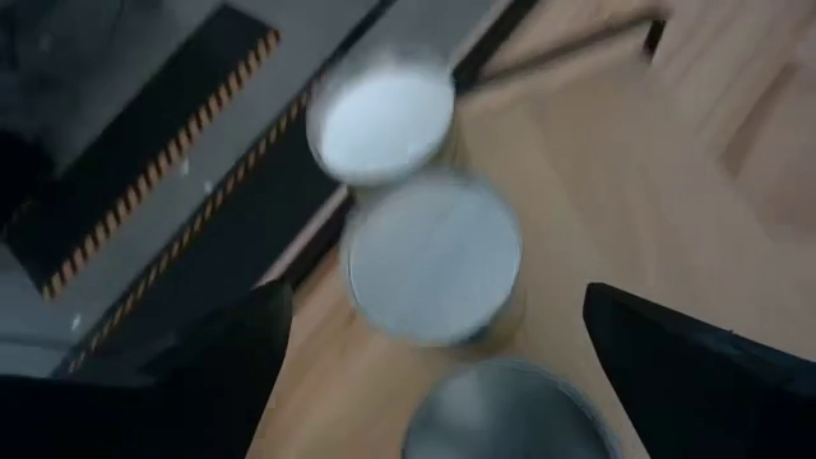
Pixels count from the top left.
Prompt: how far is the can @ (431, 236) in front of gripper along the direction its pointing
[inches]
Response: The can @ (431, 236) is 1.7 inches ahead.

